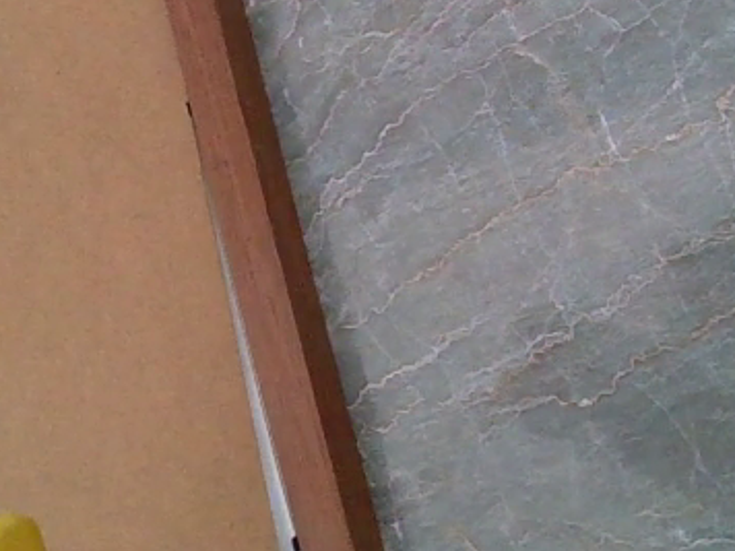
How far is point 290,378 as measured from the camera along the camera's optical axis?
0.678 feet

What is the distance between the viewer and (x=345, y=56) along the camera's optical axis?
0.701 feet

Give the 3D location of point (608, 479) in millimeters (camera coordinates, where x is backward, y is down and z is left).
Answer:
(-189, 48, -57)

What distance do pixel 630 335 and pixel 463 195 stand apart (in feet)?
0.174

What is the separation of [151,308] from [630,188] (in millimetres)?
126

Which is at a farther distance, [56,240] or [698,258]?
[56,240]

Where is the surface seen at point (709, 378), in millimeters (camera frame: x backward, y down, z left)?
(-179, 23, -77)

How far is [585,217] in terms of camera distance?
0.620 ft

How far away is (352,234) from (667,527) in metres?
0.105

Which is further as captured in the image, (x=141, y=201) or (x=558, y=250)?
(x=141, y=201)

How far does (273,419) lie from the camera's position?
0.683 ft

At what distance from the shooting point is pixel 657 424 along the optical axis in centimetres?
18.4

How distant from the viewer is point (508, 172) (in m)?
0.196

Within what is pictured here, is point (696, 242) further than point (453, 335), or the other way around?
point (453, 335)

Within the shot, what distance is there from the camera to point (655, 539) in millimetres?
185

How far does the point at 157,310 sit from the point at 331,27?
89mm

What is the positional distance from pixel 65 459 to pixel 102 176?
75 millimetres

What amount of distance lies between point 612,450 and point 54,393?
0.467 feet

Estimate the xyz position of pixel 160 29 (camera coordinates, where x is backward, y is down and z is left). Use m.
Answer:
(-0.222, -0.068, 0.057)

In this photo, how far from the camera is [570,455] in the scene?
7.56 inches

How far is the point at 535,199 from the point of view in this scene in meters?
0.194
